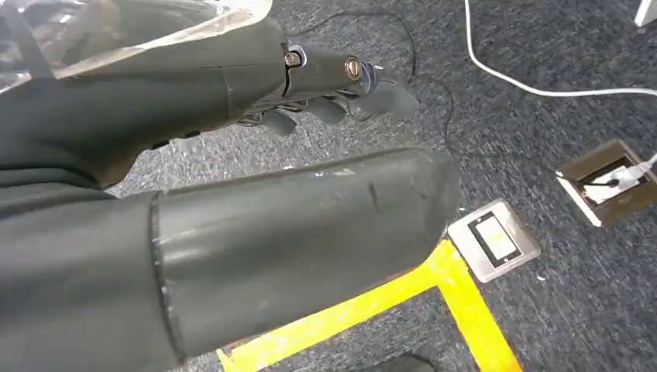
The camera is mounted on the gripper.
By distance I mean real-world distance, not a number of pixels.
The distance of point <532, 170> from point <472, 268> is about 21 centimeters.
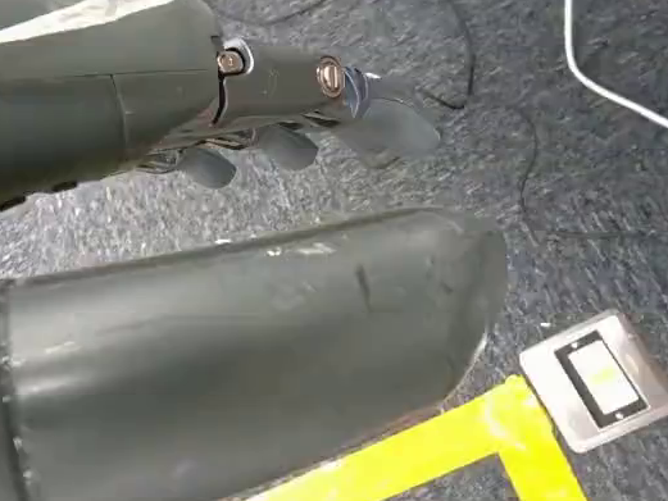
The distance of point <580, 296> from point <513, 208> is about 13 centimeters.
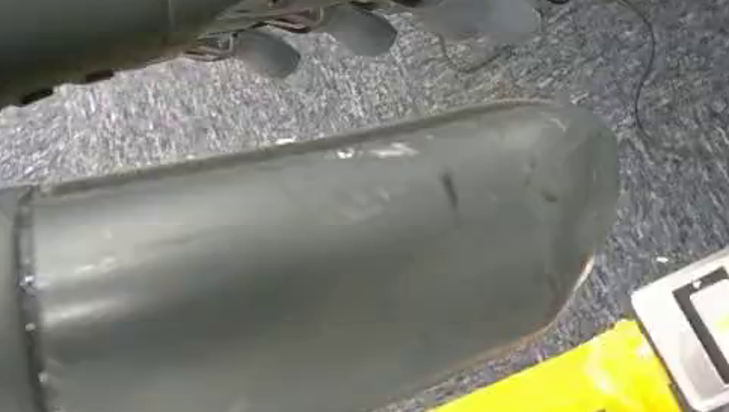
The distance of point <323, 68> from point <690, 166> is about 41 centimeters.
